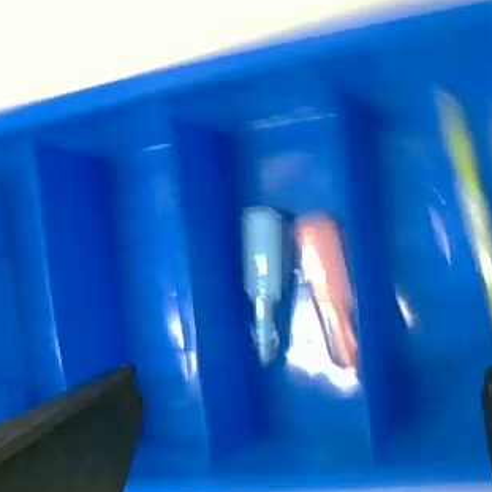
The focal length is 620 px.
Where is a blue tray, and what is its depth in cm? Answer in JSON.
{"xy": [57, 236], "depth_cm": 36.1}
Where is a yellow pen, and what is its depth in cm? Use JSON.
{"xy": [457, 141], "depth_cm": 32.1}
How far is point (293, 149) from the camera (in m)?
0.352
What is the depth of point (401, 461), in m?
0.272
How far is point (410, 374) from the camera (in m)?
0.339
